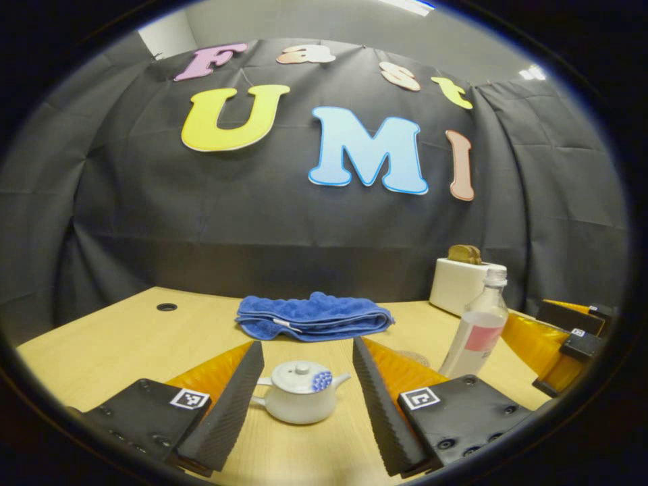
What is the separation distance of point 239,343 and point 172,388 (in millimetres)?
341

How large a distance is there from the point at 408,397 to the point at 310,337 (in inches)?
14.58

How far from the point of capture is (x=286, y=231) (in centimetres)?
58.5

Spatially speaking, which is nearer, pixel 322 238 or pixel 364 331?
pixel 364 331

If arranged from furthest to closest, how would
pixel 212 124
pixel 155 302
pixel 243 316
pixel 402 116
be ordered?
pixel 402 116
pixel 212 124
pixel 155 302
pixel 243 316

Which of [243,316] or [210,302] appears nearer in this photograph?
[243,316]

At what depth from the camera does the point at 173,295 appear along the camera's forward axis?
1.731 feet

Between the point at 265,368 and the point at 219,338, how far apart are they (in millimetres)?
136

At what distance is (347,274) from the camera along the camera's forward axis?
0.614 meters

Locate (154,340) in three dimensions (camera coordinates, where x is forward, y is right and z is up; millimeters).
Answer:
(271, -312, -207)

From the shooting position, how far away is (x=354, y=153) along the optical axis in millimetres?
598

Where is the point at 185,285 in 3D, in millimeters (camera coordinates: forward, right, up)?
(564, -433, -152)

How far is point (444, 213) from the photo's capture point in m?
0.633

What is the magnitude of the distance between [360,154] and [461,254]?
44.0cm

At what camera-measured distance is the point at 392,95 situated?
623 millimetres

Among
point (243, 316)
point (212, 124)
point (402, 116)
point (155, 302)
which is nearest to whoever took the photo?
point (243, 316)

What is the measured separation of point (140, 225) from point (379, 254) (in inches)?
29.70

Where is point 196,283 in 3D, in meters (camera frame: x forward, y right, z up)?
(0.568, -0.390, -0.141)

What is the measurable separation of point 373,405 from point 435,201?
69.7cm

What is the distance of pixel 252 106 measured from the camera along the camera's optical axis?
55.3 centimetres

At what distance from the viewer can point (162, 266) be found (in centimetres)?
54.2

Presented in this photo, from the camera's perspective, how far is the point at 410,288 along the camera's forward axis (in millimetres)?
641

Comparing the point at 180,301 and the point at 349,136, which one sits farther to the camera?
the point at 349,136
